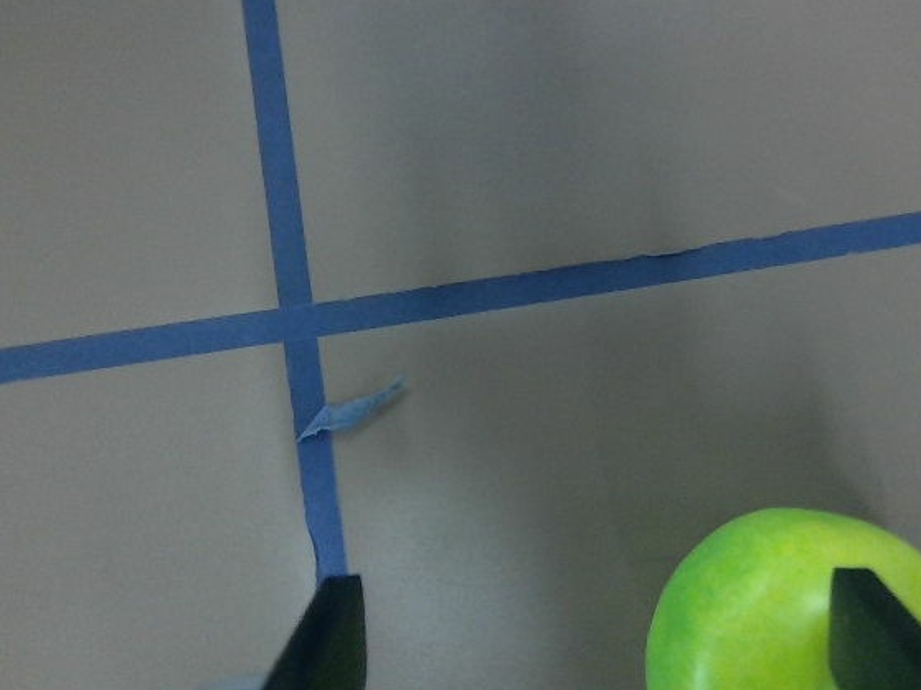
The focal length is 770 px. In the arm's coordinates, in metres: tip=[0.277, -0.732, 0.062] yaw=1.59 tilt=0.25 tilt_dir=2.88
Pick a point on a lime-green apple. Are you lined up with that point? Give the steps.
Lime-green apple: pixel (738, 633)
Going straight down, the gripper lands at: (562, 539)
Gap right in the picture ≈ 0.035 m
Gap up in the picture ≈ -0.013 m
Picture right, in the arm's axes = (cos(yaw), sin(yaw)) = (cos(1.59), sin(1.59)) = (-0.019, 1.000)
Picture up, in the arm's axes = (-sin(yaw), cos(yaw)) = (-1.000, -0.019)
Move = gap right · picture right + gap up · picture up = 0.035 · (-0.019, 1.000) + (-0.013) · (-1.000, -0.019) = (0.012, 0.035) m
Goal = tip + move = (0.277, -0.732) + (0.012, 0.035) = (0.289, -0.697) m
Distance to move = √(0.012² + 0.035²) = 0.037 m
Lined up (within 0.02 m)? 0.037 ≥ 0.02, so no
